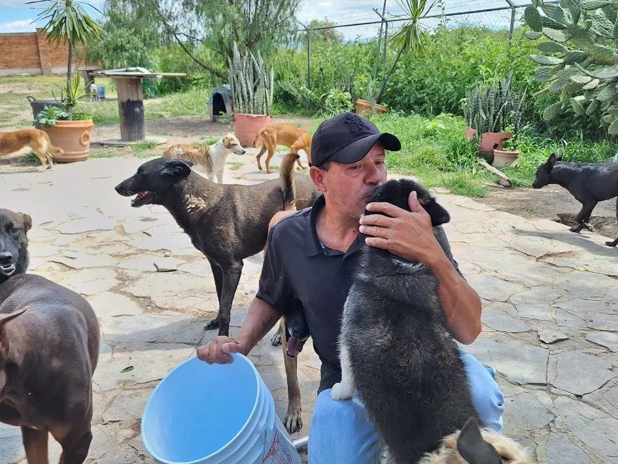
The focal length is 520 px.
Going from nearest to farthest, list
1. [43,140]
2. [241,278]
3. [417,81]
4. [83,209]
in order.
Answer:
[241,278] → [83,209] → [43,140] → [417,81]

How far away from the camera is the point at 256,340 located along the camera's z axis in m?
2.41

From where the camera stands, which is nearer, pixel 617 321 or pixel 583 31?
pixel 617 321

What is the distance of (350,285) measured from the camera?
2.17 metres

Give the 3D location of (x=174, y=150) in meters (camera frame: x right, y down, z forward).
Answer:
(-2.22, -1.34, 8.44)

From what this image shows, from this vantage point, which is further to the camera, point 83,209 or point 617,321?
point 83,209

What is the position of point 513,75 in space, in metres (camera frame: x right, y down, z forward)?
(4.52, -3.48, 11.67)

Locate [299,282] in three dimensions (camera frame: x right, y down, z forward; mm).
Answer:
(-45, 218, 2283)

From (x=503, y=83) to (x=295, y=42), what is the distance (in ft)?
30.5

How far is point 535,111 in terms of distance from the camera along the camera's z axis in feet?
38.3

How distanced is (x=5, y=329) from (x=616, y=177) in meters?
6.57

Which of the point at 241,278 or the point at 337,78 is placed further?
the point at 337,78

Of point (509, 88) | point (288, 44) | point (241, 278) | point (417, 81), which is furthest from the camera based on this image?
point (288, 44)

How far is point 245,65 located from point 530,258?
10.8 metres

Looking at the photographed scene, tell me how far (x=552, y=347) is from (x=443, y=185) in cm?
502

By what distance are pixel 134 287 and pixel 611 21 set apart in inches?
238

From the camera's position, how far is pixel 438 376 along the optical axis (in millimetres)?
1841

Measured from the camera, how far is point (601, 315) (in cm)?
441

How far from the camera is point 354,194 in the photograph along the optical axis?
7.18 ft

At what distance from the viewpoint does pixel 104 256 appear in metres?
5.49

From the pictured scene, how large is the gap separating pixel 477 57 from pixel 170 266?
11.3 m

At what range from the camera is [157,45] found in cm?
1958

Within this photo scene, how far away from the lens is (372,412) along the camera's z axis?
1.92m
